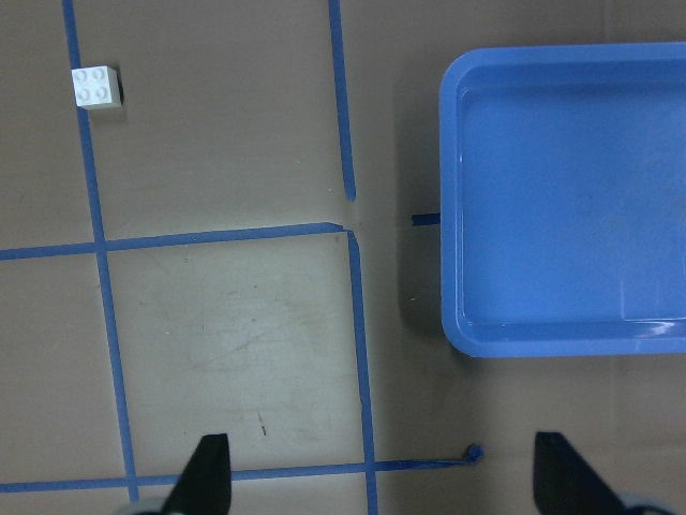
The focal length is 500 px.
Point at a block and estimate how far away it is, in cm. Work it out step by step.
Location: (97, 86)
Opposite edges: (74, 90), (117, 84)
Span in pixels = sqrt((117 - 74)^2 + (90 - 84)^2) = 43 px
True span ≈ 3.7 cm
Distance from the camera = focal length * true span / span in pixels = 500 * 3.7 / 43 = 43.0 cm
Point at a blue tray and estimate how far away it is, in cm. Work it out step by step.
Location: (563, 138)
Opposite edges: (562, 46), (565, 354)
Span in pixels = sqrt((565 - 562)^2 + (354 - 46)^2) = 308 px
True span ≈ 26.6 cm
Distance from the camera = focal length * true span / span in pixels = 500 * 26.6 / 308 = 43.2 cm
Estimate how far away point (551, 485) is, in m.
0.13
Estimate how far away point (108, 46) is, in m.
0.45
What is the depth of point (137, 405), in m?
0.49
